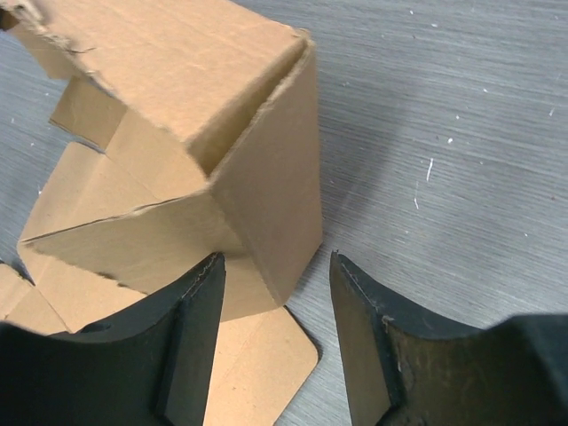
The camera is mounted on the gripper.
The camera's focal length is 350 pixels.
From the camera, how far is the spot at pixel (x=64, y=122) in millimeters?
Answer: 356 mm.
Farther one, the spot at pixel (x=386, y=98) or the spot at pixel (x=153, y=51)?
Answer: The spot at pixel (x=386, y=98).
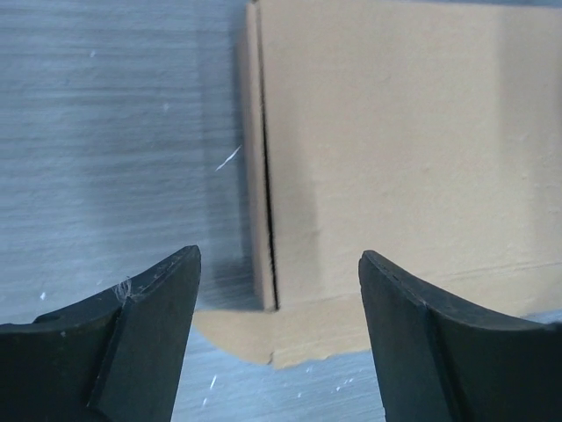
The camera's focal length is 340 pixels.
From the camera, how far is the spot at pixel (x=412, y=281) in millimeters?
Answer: 103 mm.
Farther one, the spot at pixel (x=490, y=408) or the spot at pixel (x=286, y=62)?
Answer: The spot at pixel (x=286, y=62).
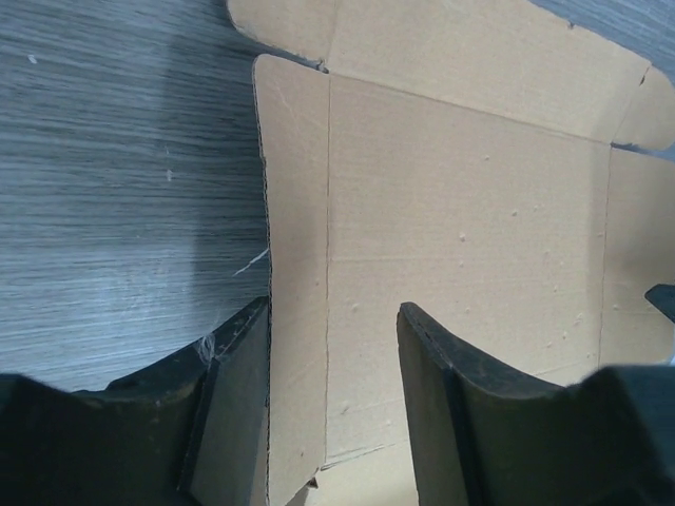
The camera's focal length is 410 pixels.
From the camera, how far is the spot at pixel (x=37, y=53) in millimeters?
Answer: 132 mm.
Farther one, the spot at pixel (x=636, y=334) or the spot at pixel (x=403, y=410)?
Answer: The spot at pixel (x=636, y=334).
